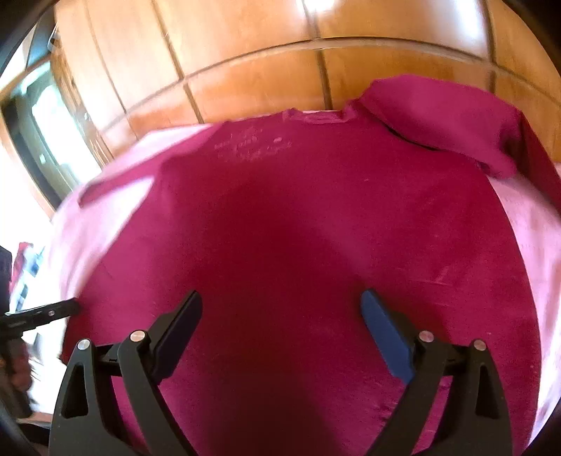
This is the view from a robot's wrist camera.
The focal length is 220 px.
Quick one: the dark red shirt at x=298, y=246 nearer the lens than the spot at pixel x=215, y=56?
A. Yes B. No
A.
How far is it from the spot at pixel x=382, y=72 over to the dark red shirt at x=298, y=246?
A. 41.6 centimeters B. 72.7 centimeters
A.
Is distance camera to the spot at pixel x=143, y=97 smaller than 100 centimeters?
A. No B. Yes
B.
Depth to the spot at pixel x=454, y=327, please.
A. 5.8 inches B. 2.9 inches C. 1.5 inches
B.
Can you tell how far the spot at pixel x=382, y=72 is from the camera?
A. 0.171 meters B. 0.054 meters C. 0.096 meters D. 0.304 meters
D.
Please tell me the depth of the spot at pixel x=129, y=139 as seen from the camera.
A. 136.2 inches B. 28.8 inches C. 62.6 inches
B.
